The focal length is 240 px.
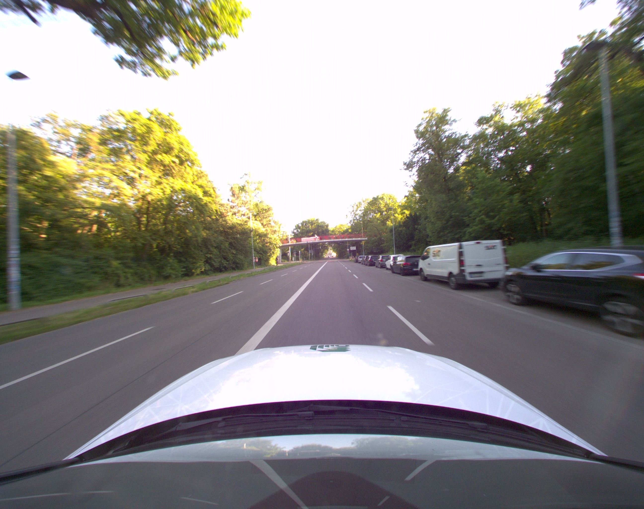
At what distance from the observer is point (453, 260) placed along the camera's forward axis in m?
10.0

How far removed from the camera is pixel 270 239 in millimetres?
50451

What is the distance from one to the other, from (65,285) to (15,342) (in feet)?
25.4

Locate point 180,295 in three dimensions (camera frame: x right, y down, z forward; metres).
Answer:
(-7.12, 2.06, 11.76)

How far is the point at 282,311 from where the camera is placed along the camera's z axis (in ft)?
22.1

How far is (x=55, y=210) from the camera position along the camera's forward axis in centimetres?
1098

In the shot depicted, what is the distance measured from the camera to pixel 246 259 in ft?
105

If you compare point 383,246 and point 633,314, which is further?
point 383,246

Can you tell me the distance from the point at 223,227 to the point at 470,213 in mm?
25264

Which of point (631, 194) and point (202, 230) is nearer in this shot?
point (631, 194)

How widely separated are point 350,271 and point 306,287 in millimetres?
10866

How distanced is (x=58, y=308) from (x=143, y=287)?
6.01 metres

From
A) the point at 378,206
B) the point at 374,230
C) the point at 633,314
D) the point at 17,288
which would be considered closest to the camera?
the point at 633,314

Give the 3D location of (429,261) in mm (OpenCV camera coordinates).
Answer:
(5340, 454, 12540)

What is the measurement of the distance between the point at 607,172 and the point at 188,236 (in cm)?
2426

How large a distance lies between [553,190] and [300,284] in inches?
566

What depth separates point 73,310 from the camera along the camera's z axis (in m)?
8.44

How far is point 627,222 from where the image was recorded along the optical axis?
1483 cm

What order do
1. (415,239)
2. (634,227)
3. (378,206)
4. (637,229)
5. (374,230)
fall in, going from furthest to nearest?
(378,206) > (374,230) > (415,239) > (634,227) > (637,229)

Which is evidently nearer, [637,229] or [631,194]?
[631,194]

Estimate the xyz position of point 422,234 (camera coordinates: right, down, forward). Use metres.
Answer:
(12.50, -2.41, 31.25)

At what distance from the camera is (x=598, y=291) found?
4.71m

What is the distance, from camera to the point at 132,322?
6.59m
